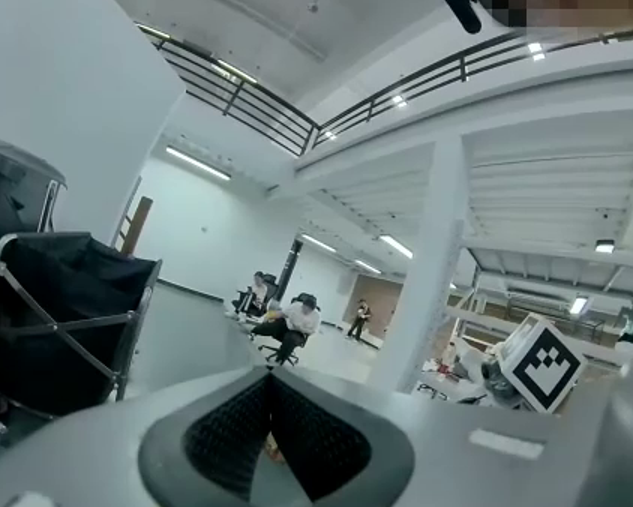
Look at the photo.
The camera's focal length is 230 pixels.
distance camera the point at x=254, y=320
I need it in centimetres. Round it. approximately 351 centimetres
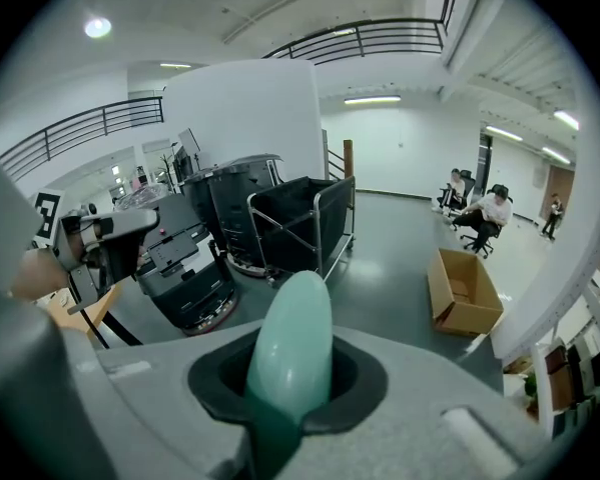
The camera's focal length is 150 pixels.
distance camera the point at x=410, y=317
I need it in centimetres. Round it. approximately 88 centimetres
